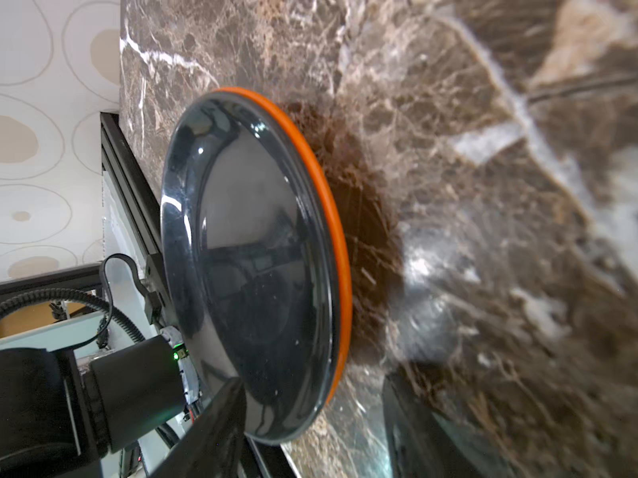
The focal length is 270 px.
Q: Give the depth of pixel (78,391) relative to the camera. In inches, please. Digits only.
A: 6.7
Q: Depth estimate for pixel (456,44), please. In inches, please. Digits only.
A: 2.7
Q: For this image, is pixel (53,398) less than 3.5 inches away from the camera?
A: no
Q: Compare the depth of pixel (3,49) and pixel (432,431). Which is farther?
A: pixel (3,49)
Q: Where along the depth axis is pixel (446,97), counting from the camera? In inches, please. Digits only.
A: 2.9
